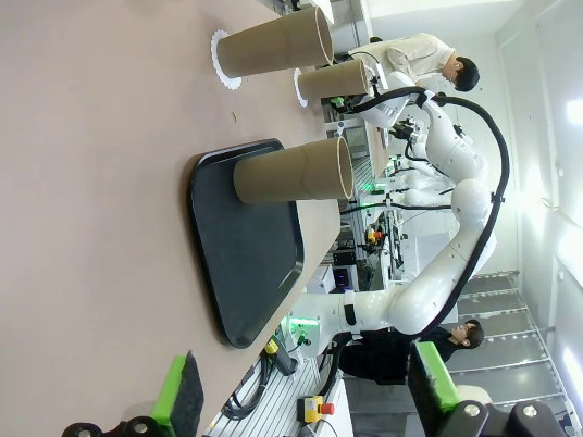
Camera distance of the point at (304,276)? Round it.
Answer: That's 81 cm.
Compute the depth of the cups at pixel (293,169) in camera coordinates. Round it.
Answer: 52 cm from the camera.
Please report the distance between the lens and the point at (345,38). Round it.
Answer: 377 cm or so.
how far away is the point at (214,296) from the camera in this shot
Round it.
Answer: Close to 46 cm.
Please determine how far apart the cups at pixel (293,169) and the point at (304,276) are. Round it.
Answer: Straight line: 35 cm.
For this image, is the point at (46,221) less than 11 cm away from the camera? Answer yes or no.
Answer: No.
